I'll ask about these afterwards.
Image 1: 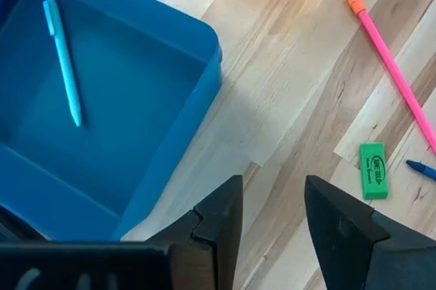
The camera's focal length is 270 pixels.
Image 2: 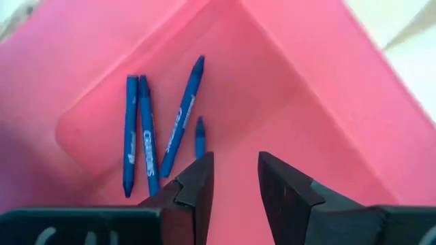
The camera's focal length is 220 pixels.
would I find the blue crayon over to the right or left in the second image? left
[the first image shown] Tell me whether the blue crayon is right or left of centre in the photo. right
